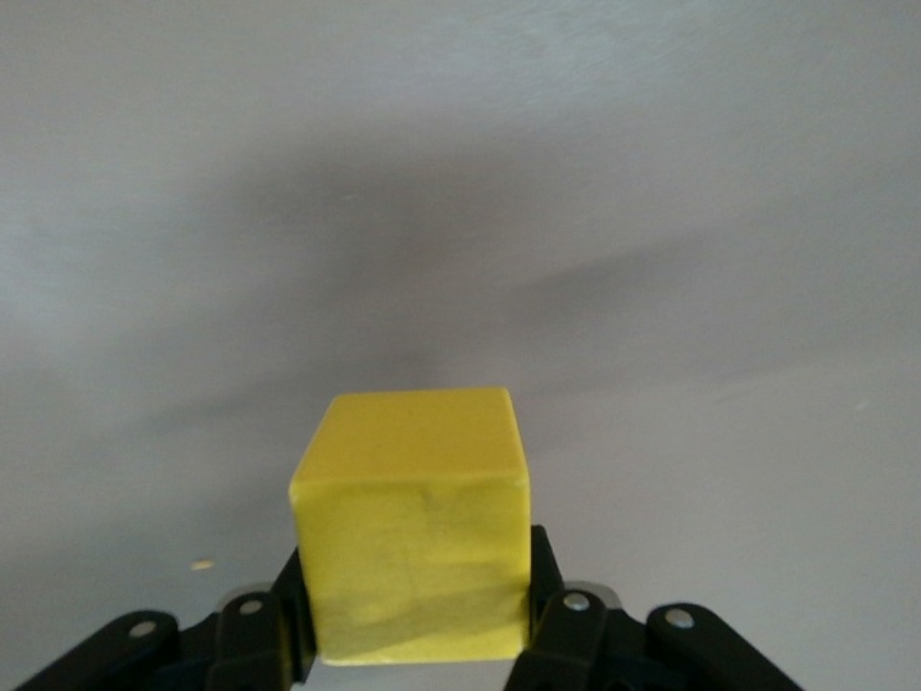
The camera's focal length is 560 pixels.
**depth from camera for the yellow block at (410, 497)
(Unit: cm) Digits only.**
11.5

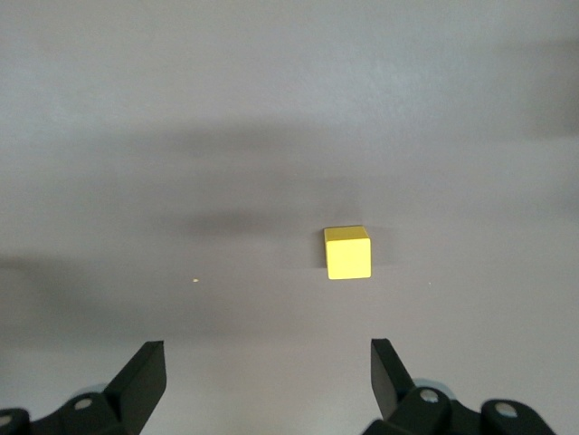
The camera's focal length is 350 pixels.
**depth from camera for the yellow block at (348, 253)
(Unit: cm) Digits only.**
40.4

